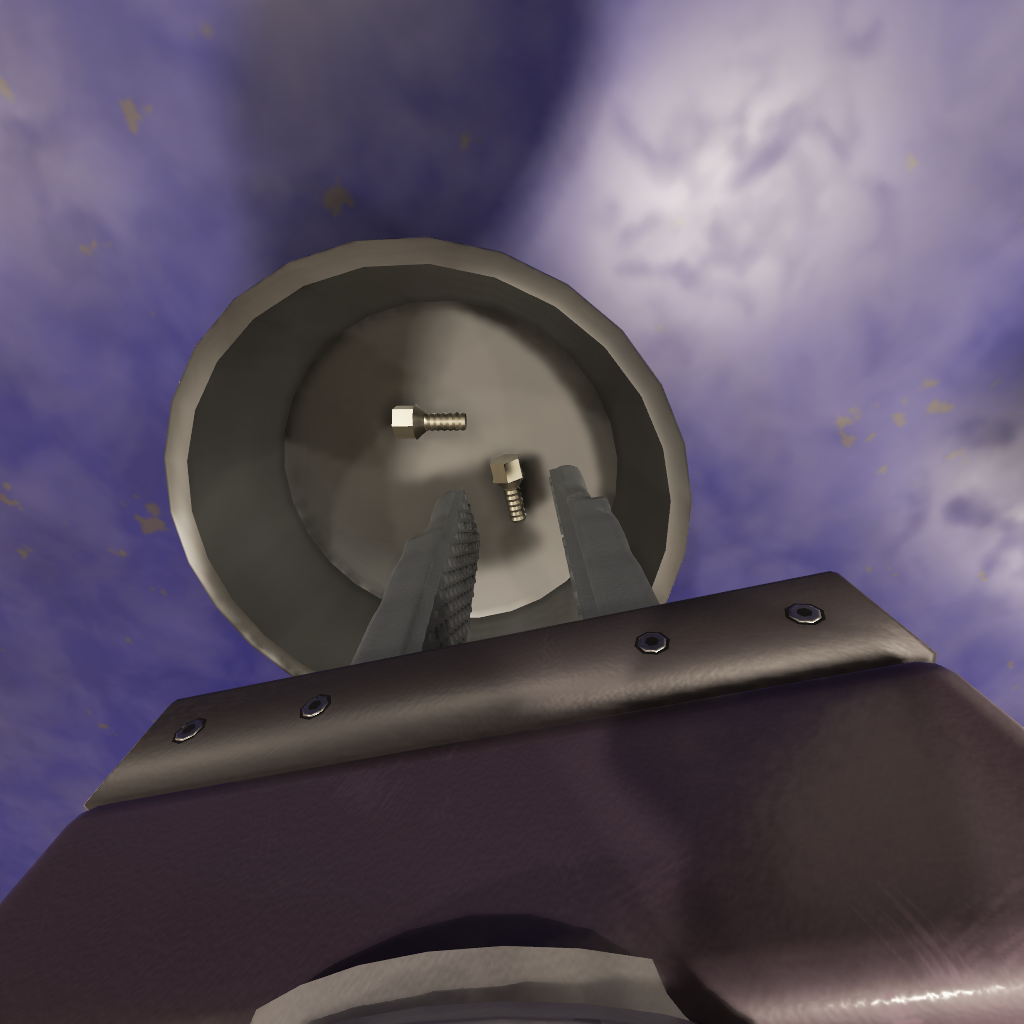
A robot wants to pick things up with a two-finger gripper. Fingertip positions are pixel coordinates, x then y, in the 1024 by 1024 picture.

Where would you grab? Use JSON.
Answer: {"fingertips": [[479, 492], [550, 471]]}

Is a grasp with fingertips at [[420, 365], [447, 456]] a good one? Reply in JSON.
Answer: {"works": true}

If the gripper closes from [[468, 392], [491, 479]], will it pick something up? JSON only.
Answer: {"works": false, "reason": "blocked"}

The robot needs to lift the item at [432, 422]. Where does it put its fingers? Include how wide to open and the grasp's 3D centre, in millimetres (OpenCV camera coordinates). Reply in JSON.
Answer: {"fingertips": [[431, 376], [438, 454]], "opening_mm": 35, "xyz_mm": [-34, -42, 210]}

